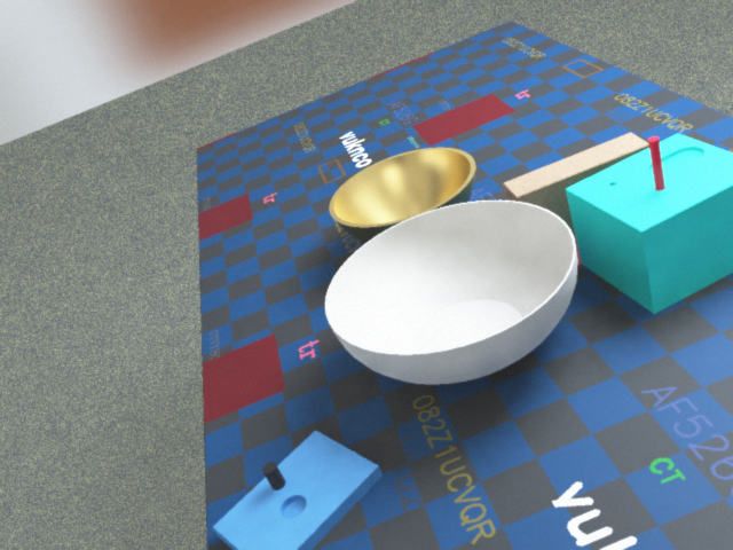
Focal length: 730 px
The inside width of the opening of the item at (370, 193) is 0.129 m.
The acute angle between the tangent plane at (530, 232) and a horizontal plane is 69°.
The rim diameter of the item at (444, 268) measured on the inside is 0.174 m.
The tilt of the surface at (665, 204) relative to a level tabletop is 0°.
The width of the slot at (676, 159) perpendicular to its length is 0.021 m.
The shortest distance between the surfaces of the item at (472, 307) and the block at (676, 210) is 0.024 m.
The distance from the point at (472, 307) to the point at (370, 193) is 0.203 m.
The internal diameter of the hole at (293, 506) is 0.017 m.
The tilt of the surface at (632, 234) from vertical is 1°.
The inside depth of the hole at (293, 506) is 0.005 m.
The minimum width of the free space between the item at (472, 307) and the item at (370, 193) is 0.020 m.
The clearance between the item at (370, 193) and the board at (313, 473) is 0.189 m.
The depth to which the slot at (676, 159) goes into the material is 0.003 m.
